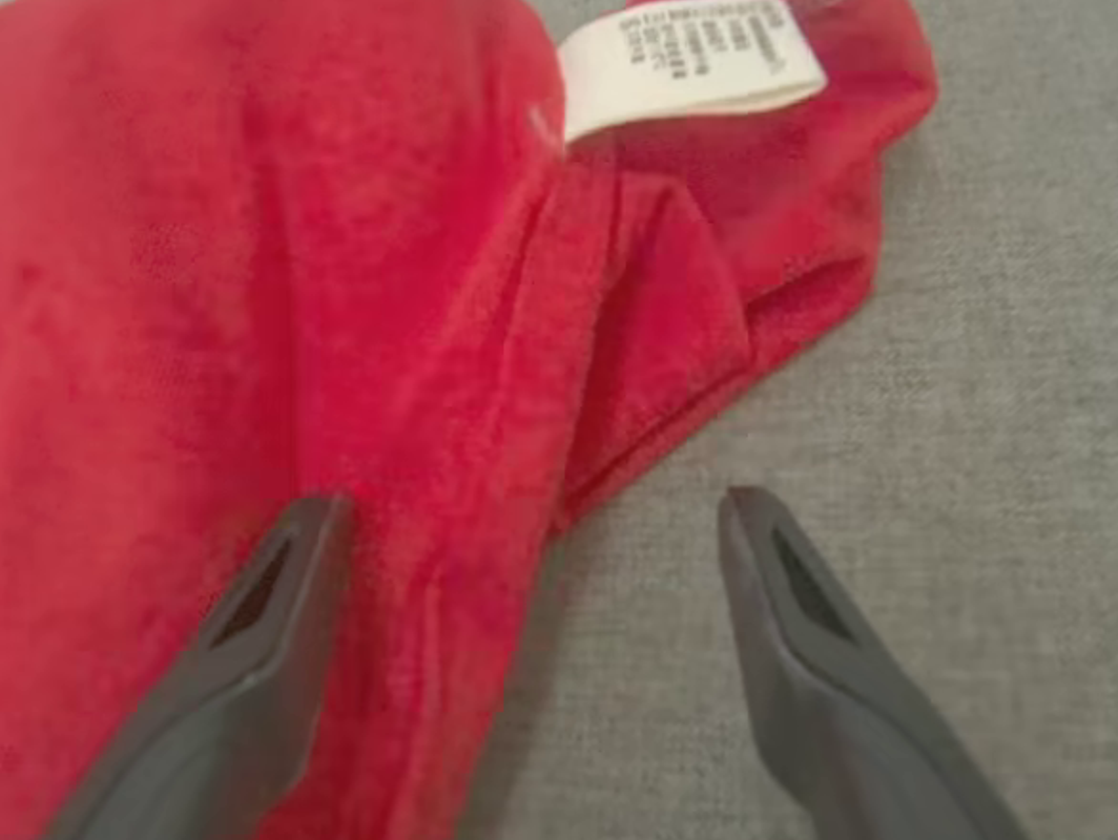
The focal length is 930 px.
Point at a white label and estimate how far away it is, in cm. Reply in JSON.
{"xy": [693, 60], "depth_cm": 11.9}
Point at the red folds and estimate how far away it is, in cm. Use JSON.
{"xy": [14, 365], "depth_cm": 10.5}
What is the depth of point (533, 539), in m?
0.114
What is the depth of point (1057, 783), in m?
0.101
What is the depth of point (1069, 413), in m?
0.124
